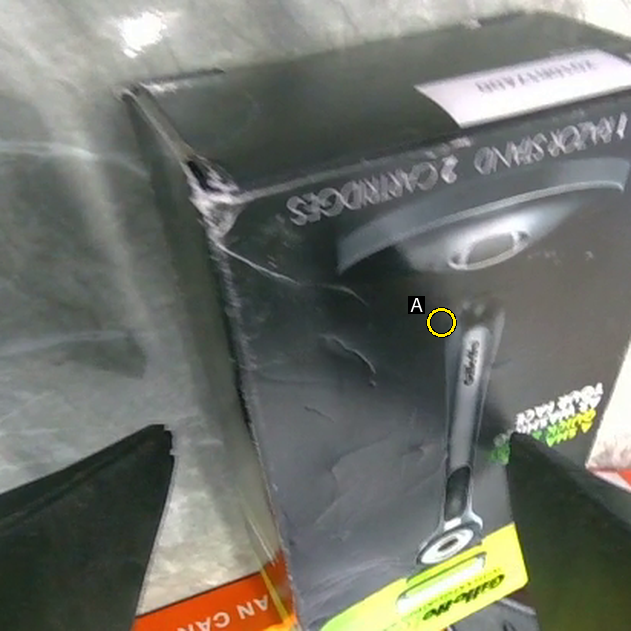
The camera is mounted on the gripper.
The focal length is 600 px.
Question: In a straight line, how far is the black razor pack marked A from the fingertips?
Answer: 1.9 in, roughly.

